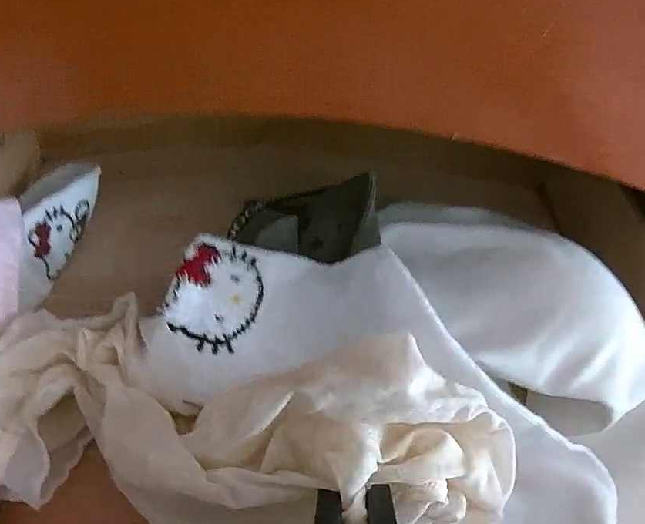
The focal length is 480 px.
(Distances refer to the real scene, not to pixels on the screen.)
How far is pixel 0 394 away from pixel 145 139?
0.182 m

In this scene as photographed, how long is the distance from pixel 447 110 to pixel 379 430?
10.4cm

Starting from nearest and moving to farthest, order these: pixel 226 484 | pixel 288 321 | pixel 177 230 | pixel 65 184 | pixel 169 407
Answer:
pixel 226 484 → pixel 169 407 → pixel 288 321 → pixel 65 184 → pixel 177 230

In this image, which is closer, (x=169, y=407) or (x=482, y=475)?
(x=482, y=475)

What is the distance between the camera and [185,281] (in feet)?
0.553

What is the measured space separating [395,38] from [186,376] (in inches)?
4.95

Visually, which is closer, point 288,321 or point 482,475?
point 482,475

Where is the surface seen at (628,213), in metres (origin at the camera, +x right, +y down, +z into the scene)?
(0.169, -0.037, 0.227)

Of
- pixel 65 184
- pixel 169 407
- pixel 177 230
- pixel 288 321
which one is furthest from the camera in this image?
pixel 177 230

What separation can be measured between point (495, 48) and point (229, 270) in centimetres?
12.2

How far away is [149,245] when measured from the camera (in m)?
0.234

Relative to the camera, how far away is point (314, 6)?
11.9 cm

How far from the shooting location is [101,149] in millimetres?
268

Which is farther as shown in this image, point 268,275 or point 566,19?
point 268,275

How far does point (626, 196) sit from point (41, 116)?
0.280 meters

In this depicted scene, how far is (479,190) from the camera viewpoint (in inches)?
11.93

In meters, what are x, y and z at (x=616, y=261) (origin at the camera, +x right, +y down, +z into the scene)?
(0.166, -0.009, 0.234)

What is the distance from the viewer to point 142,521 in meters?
0.152

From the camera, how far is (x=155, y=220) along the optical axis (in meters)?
0.245

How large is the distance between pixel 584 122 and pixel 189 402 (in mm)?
170

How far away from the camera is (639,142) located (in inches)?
5.97

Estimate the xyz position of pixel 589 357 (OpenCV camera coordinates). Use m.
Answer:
(0.102, 0.032, 0.158)

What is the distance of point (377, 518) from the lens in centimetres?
9.1
